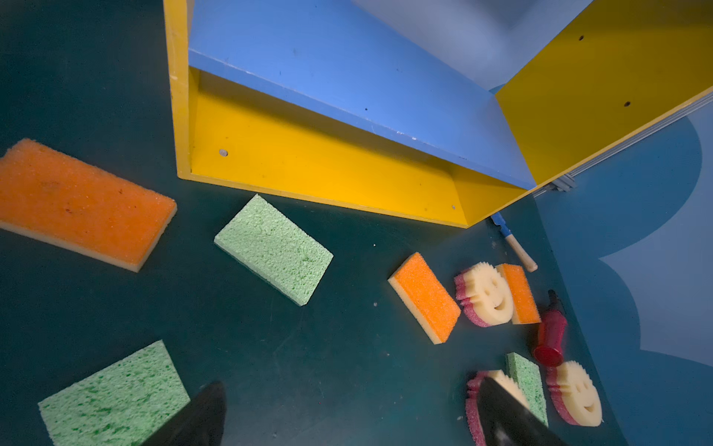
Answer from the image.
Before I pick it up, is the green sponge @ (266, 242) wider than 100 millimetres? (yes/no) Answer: no
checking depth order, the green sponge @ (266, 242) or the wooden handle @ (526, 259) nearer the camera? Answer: The green sponge is closer to the camera.
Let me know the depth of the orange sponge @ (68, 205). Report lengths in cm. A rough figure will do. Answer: Roughly 21 centimetres.
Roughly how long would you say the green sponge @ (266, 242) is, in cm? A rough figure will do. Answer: About 11 centimetres.
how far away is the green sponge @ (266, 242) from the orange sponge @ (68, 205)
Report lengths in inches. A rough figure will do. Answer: They're about 6 inches apart.
